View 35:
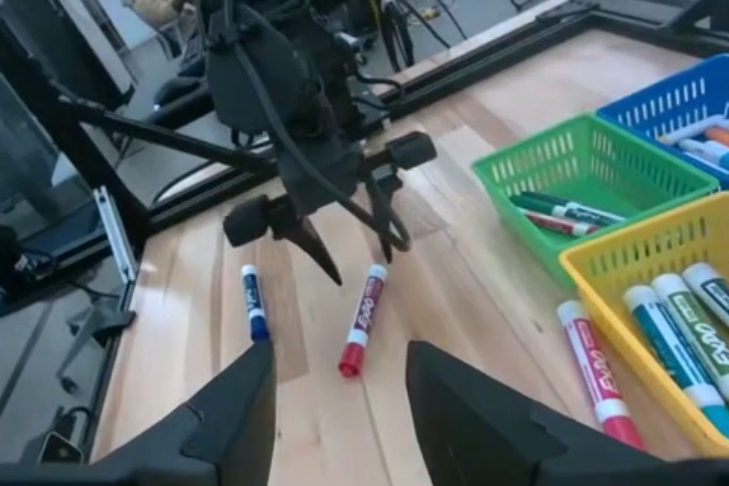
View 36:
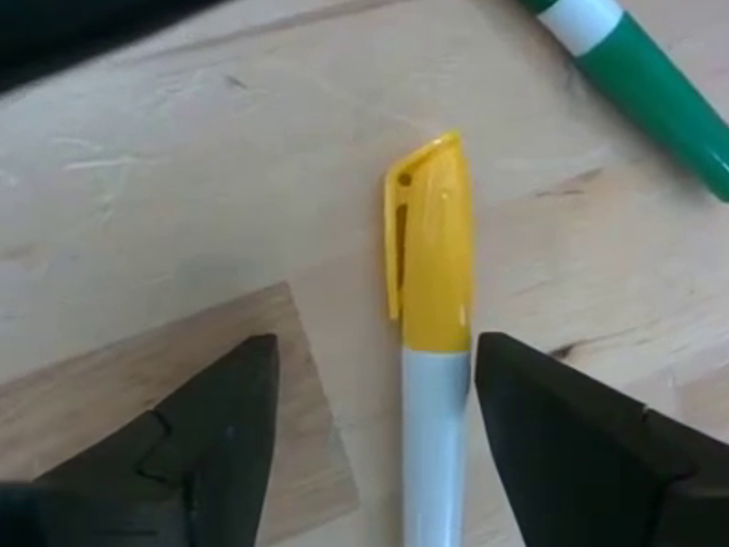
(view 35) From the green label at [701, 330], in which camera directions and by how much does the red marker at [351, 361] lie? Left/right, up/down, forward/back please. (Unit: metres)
left 0.195, then down 0.037, then forward 0.107
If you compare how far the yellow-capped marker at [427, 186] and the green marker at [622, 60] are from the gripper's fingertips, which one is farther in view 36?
green marker
